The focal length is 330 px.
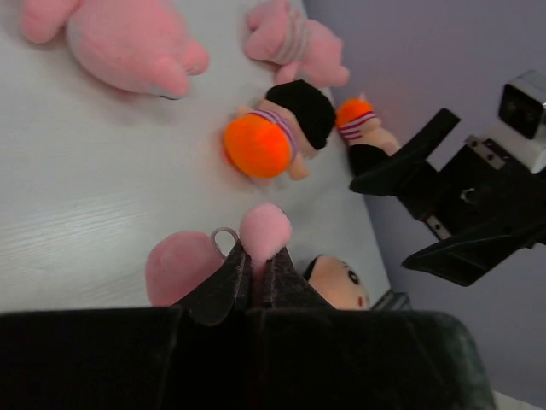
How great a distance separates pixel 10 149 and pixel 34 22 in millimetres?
105

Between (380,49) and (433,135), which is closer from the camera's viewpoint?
(433,135)

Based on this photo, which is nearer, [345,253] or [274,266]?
[274,266]

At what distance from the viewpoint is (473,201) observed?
0.300 metres

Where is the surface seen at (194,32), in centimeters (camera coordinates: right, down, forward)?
(-10.7, -23.1, 43.4)

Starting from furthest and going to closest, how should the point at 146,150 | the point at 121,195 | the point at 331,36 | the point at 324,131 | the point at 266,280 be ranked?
the point at 331,36, the point at 324,131, the point at 146,150, the point at 121,195, the point at 266,280

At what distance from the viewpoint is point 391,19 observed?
64.7 centimetres

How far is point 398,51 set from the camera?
2.132 ft

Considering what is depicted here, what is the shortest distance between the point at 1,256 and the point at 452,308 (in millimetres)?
731

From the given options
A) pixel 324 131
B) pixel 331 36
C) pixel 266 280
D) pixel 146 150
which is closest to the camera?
pixel 266 280

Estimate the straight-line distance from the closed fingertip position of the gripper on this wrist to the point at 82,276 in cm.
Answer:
20.1

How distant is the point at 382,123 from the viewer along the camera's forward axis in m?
0.695

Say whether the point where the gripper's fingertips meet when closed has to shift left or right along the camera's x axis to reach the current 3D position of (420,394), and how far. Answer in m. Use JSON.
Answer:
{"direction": "right", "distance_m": 0.019}

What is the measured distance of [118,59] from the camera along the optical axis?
279 millimetres

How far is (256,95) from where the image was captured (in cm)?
50.2

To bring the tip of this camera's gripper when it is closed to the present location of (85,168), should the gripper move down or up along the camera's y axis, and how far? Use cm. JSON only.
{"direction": "up", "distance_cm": 5.3}

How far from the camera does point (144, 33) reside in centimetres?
28.0

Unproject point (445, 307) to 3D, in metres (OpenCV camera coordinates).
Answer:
(0.352, 0.201, 0.685)

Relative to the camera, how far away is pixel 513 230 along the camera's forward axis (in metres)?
0.253

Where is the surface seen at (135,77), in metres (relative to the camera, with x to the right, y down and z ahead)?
(-0.124, -0.117, 0.293)

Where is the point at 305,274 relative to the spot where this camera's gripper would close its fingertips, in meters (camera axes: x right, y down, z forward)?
(0.048, 0.073, 0.310)

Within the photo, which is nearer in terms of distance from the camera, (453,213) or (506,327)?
(453,213)

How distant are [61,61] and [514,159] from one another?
412 millimetres

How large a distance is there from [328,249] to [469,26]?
459 millimetres

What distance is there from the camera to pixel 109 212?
0.990 ft

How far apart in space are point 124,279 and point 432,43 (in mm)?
647

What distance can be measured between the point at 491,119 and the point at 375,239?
318 millimetres
